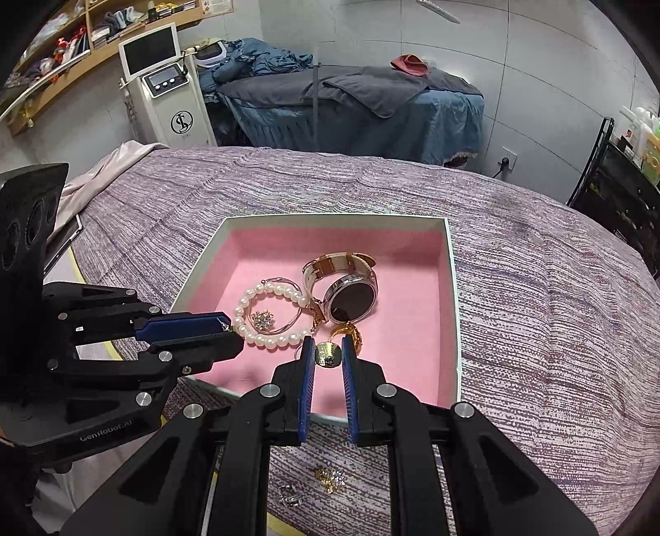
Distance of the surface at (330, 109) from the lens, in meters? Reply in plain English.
The distance between the lens and the surface at (330, 109) is 0.671 meters.
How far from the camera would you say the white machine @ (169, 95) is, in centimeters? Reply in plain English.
The estimated depth of the white machine @ (169, 95) from the camera is 86.2 centimeters.
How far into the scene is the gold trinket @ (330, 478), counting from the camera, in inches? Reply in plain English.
From the viewpoint of this photo, the gold trinket @ (330, 478) is 4.8 inches away.
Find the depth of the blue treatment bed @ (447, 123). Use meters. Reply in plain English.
In this image, the depth of the blue treatment bed @ (447, 123) is roughly 0.633 meters.
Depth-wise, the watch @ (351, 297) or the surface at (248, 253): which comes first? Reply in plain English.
In the depth comparison of the watch @ (351, 297) and the surface at (248, 253), the closer one is the watch @ (351, 297).
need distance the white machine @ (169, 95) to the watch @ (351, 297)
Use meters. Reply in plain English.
The Euclidean distance from the white machine @ (169, 95) to the watch @ (351, 297) measures 1.463 meters.
